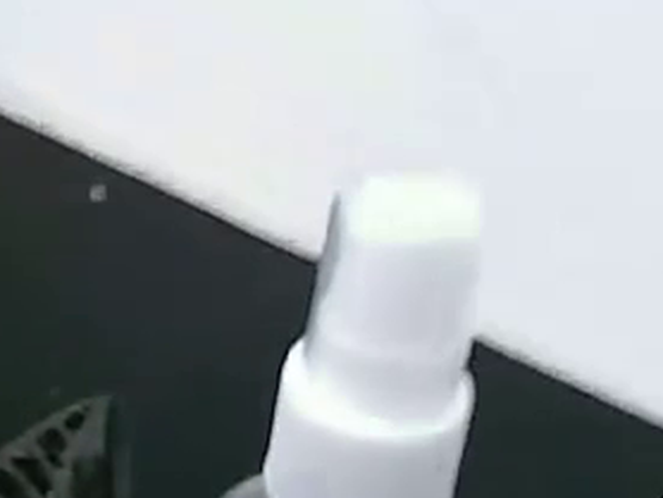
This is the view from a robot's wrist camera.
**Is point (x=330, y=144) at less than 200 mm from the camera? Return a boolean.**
false

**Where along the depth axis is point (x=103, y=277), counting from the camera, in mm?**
353 mm

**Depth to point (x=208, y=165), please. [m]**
0.467 m

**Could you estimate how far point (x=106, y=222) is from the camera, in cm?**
38.5 cm

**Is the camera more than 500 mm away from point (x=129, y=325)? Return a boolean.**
false

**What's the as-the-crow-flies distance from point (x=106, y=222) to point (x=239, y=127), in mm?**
93 mm

